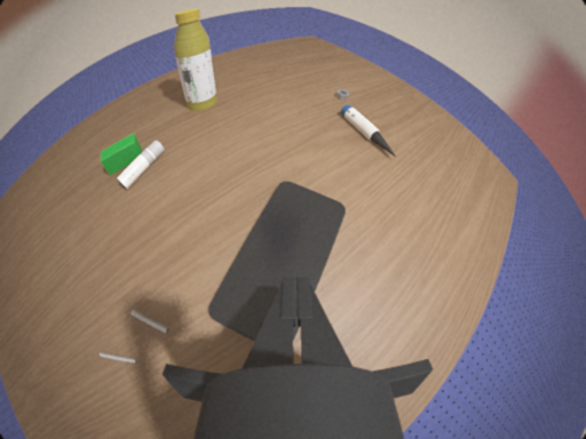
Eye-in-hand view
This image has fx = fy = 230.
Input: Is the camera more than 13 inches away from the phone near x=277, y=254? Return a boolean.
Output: false
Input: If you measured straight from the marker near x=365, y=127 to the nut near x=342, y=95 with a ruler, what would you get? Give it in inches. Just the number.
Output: 3.4
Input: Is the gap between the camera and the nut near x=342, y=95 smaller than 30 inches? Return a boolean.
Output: true
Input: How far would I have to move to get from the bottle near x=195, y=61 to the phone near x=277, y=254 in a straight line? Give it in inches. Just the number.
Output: 9.8
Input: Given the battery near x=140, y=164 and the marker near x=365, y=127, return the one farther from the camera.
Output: marker
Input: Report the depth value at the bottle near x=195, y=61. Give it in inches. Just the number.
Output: 8.3
